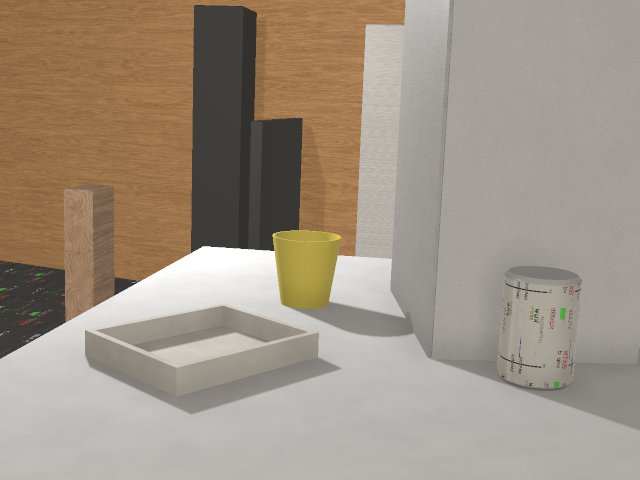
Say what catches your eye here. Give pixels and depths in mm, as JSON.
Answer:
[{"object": "cup", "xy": [305, 267], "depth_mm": 1058}]

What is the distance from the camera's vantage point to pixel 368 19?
385.5cm

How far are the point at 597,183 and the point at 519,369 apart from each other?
21.7 cm

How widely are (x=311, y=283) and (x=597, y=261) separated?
14.25 inches

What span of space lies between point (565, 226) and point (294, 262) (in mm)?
351

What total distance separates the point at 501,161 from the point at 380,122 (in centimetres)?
263.0

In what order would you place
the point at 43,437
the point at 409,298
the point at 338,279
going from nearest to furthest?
the point at 43,437 → the point at 409,298 → the point at 338,279

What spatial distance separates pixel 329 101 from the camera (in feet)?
13.093

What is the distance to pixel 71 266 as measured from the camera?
2995 mm

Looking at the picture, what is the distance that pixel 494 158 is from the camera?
850mm

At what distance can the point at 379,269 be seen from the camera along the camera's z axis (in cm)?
135.2

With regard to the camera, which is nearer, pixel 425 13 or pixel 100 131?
pixel 425 13

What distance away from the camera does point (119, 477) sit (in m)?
0.584

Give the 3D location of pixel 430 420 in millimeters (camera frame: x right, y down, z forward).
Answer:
(95, 156, 712)

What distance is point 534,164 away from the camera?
853 mm

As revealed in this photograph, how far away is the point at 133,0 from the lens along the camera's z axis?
4367mm

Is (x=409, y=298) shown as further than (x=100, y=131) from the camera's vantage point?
No

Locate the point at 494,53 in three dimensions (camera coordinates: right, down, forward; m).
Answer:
(0.176, -0.188, 0.833)
